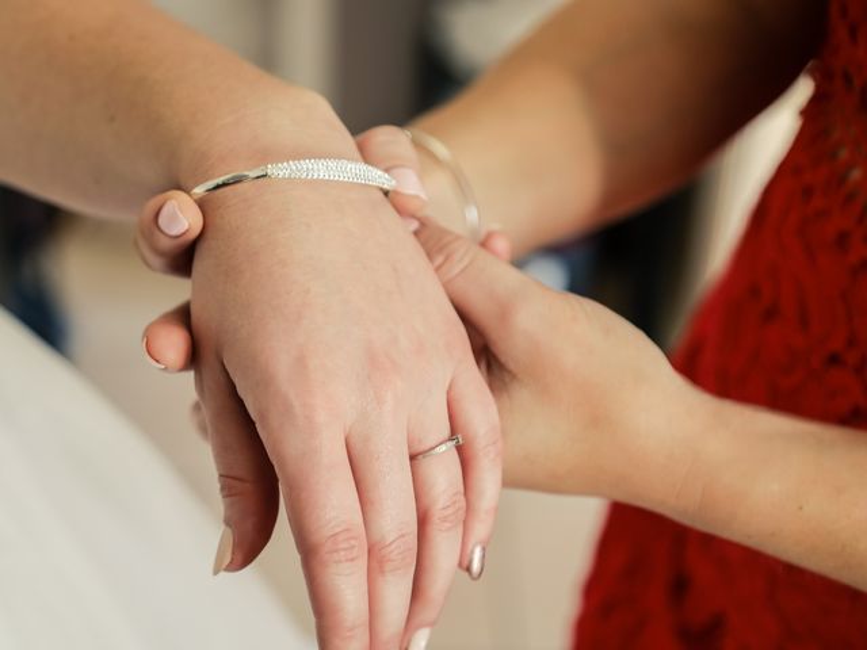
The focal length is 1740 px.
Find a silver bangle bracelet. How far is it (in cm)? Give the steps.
Position in the image: (304, 172)
Opposite edges: (190, 191), (385, 172)
Apparent size = √((385 - 190)² + (191 - 172)²) = 196 px
Real size ≈ 6.1 cm
Depth = focal length × real size / apparent size = 1740 × 6.1 / 196 = 54.2 cm
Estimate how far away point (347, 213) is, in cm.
53.8
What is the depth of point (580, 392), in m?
0.552
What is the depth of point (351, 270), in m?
0.522
